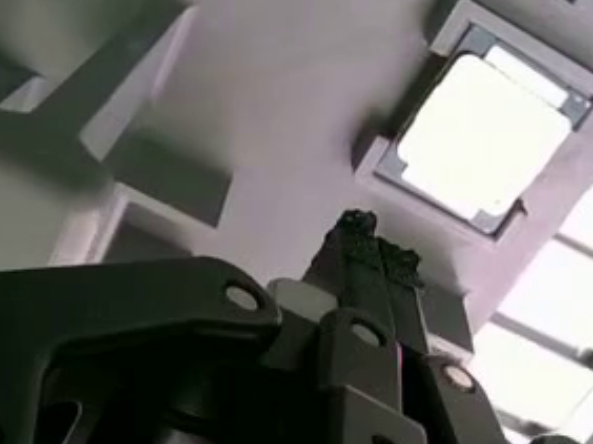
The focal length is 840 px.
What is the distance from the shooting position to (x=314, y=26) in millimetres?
269

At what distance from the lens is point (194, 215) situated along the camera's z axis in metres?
0.256

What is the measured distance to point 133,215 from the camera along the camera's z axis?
296mm

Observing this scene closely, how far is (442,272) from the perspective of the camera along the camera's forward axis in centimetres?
30.3

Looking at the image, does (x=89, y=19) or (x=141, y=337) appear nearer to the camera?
(x=141, y=337)

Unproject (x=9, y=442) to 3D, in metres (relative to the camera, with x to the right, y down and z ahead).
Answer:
(-0.025, 0.020, 0.072)

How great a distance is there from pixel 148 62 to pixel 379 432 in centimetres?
15.9

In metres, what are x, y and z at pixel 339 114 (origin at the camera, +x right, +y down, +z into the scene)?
(0.014, -0.034, 0.280)

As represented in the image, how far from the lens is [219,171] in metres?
0.290

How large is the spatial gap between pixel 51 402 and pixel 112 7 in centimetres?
20.0

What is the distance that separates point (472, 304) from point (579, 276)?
0.041 m

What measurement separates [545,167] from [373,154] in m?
0.060

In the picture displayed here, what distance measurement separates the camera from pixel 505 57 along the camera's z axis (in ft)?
0.842

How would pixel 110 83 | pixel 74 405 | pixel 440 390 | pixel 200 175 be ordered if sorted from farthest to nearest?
pixel 200 175 → pixel 110 83 → pixel 440 390 → pixel 74 405

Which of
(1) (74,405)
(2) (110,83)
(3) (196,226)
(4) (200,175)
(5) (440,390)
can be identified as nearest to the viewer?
(1) (74,405)

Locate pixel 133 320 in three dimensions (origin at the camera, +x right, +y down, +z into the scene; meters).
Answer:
(-0.019, 0.012, 0.098)

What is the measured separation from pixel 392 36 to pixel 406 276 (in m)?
0.132

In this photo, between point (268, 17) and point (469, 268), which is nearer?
point (268, 17)

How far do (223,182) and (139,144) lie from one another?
0.100 ft

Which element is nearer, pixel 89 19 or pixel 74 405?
pixel 74 405

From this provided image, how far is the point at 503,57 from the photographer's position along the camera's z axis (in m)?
0.257

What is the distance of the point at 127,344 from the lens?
0.095 m

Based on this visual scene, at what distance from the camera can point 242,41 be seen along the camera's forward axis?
27.2 centimetres
